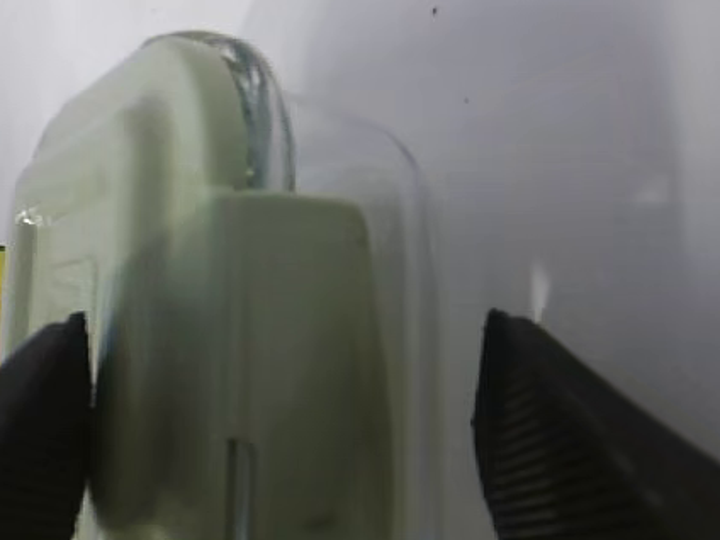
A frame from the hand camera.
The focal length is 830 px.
**Question:** How far is the lunch box at (236, 381) from where the picture was taken, in inches?
**Answer:** 4.2 inches

